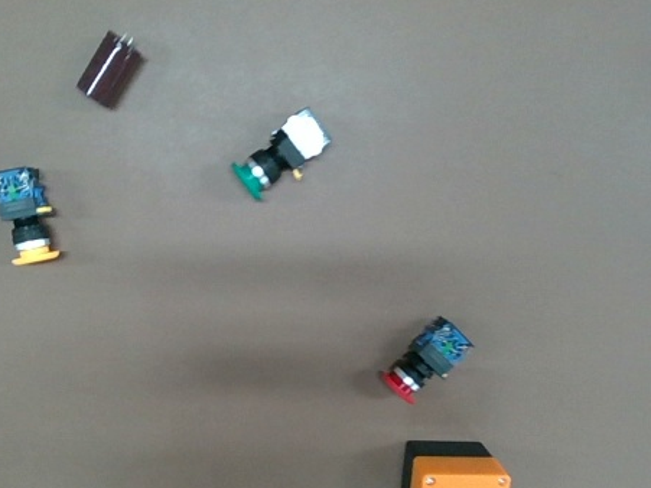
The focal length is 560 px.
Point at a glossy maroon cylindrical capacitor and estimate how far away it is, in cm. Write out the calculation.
Location: (108, 74)
Edge pixels: (94, 98), (130, 37)
Span in the image = sqrt((130 - 94)**2 + (98 - 37)**2) = 71 px
True span ~ 5.4 cm
Depth = focal length * true span / span in the image = 560 * 5.4 / 71 = 42.6 cm
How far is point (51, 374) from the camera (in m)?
0.524
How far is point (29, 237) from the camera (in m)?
0.461
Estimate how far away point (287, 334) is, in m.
0.513
